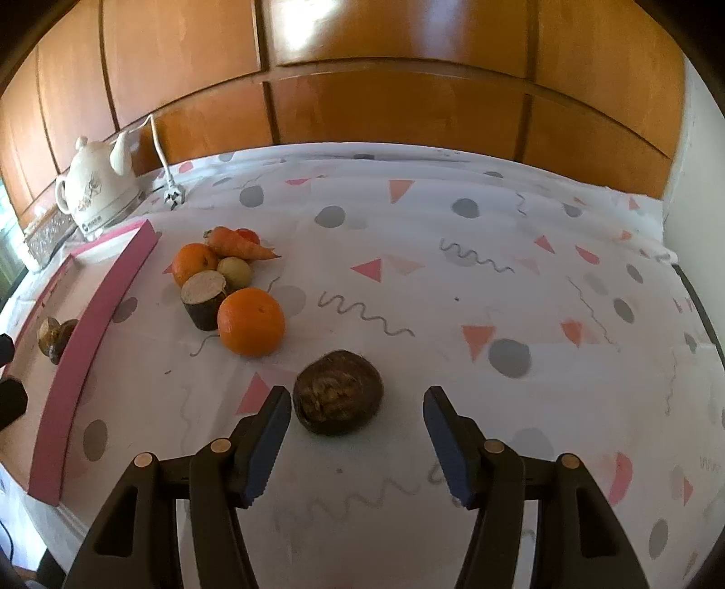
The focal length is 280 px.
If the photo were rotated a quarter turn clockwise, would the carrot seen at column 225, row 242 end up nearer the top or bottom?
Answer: top
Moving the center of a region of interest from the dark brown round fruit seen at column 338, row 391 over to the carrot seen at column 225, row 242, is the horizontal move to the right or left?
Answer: left
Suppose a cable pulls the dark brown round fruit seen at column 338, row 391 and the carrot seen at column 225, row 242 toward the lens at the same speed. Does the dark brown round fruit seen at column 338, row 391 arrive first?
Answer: yes
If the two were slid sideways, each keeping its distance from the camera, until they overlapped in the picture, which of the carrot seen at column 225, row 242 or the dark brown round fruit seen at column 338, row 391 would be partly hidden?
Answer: the carrot
